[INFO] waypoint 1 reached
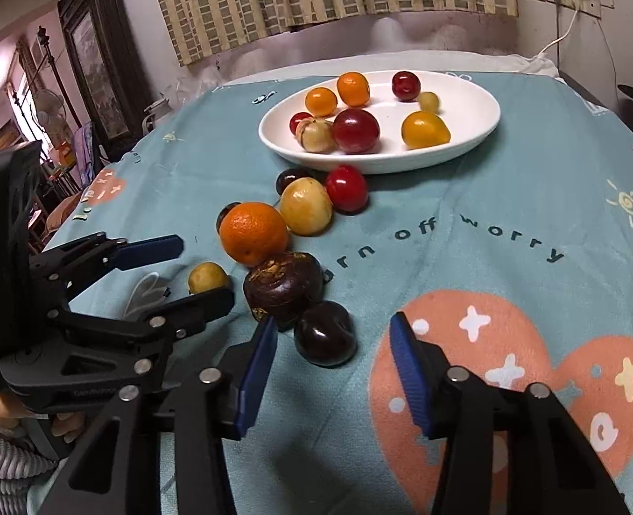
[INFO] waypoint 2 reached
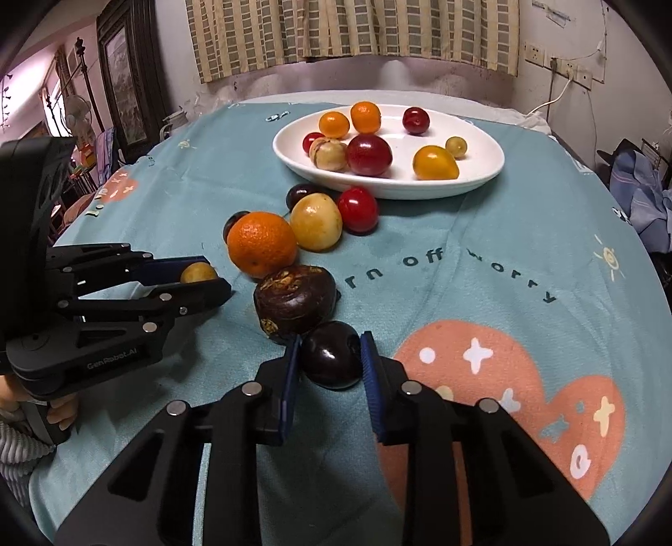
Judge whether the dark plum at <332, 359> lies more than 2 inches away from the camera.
Yes
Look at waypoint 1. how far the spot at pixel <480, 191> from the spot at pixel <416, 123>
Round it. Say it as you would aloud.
Three inches
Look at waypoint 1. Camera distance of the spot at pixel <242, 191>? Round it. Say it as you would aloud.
Ten inches
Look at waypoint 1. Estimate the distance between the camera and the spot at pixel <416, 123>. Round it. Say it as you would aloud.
Eight inches
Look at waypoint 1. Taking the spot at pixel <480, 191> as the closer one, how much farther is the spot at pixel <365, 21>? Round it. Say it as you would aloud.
Twenty-four inches
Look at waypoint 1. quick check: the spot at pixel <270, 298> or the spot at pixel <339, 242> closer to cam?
The spot at pixel <270, 298>
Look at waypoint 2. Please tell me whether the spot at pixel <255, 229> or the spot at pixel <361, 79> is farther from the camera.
The spot at pixel <361, 79>
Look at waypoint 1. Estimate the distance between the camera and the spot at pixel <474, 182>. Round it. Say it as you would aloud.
Eight inches
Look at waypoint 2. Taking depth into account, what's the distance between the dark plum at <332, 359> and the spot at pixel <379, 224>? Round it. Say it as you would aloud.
Five inches
